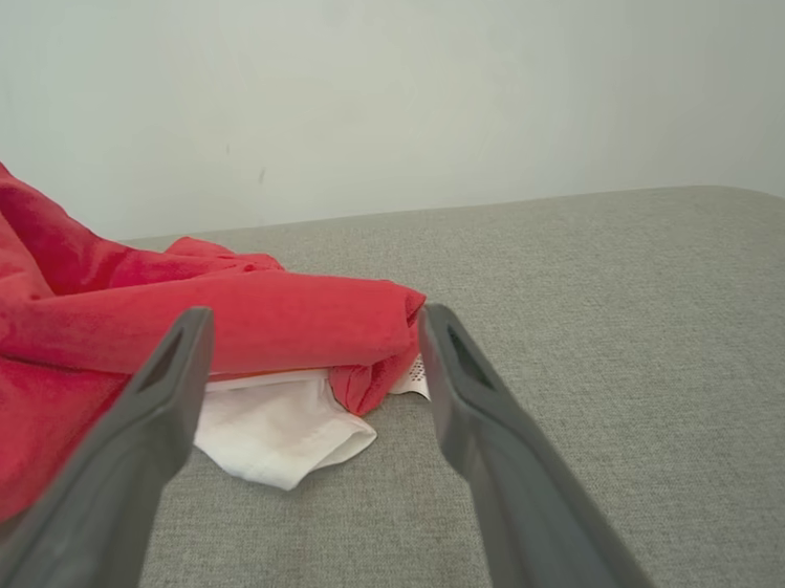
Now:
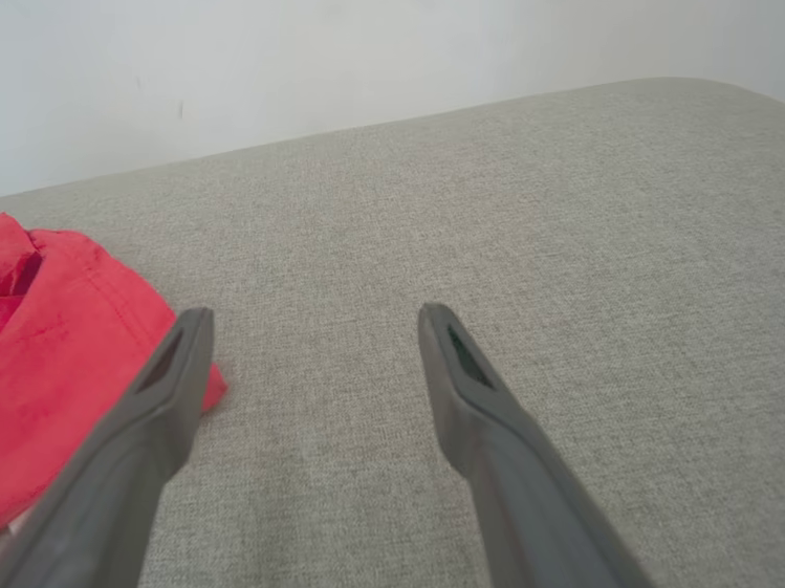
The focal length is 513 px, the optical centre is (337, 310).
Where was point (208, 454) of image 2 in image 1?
[310, 508]
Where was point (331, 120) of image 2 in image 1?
[400, 196]
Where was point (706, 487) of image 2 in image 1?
[744, 586]
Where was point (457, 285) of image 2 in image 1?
[527, 379]
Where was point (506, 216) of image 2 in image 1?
[571, 317]
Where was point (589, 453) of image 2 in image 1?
[642, 545]
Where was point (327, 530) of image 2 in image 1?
[414, 587]
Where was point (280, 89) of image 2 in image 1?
[356, 166]
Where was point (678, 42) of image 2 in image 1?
[735, 149]
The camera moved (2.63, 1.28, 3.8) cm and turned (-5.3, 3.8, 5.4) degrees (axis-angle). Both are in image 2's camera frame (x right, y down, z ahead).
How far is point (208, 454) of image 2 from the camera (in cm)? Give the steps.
Match in image 1: (310, 508)
Lens distortion: small
Without the rotation = (310, 508) rotated by (5.3, -3.8, -5.4) degrees = (293, 459)
Parallax in x = 293 - 208 = 85 px
Pixels from centre = 293 - 337 = -44 px
Depth = (focal length · move right - pixels from centre · move ahead) / parallax = (513 · 2.63 - (-44) · 3.8) / 85 = (1349.19 - (-167.2)) / 85 = 1516.39 / 85 = 17.8 cm
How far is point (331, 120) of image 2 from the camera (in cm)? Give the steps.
Match in image 1: (400, 196)
Lens distortion: small
Without the rotation = (400, 196) rotated by (5.3, -3.8, -5.4) degrees = (353, 142)
Parallax in x = 353 - 331 = 22 px
Pixels from centre = 353 - 337 = 16 px
Depth = (focal length · move right - pixels from centre · move ahead) / parallax = (513 · 2.63 - 16 · 3.8) / 22 = (1349.19 - 60.8) / 22 = 1288.39 / 22 = 58.6 cm
